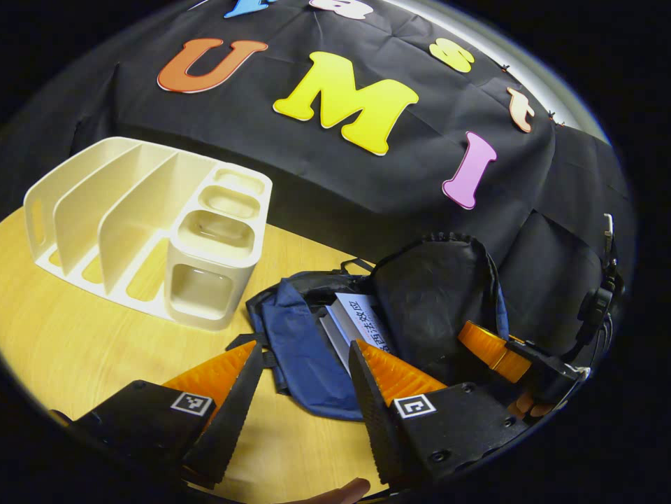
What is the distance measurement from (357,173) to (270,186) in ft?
1.010

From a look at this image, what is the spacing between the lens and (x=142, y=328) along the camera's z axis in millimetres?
181

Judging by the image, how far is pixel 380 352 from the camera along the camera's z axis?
124mm

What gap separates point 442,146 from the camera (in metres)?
0.538

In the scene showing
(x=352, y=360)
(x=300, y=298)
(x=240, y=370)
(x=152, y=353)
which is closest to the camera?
(x=240, y=370)

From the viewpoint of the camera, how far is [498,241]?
0.647m

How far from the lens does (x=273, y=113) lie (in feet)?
1.486

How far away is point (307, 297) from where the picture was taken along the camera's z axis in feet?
1.224

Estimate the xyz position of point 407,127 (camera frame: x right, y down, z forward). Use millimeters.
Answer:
(214, -393, 510)

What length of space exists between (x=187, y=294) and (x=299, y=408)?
226mm

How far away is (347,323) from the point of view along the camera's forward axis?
12.88 inches

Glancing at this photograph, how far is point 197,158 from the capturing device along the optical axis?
0.951 ft

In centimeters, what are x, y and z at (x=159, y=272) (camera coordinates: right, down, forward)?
(-27.8, 3.7, 26.9)

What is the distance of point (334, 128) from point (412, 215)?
0.369 metres

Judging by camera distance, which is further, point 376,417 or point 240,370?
point 240,370

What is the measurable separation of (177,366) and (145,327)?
73 millimetres

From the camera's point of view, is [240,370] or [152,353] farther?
[152,353]

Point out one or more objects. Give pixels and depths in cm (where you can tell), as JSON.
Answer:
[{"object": "wooden counter", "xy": [72, 344]}, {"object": "cream bookshelf", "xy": [156, 223], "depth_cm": 31.7}, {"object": "book", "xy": [362, 322], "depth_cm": 32.6}]
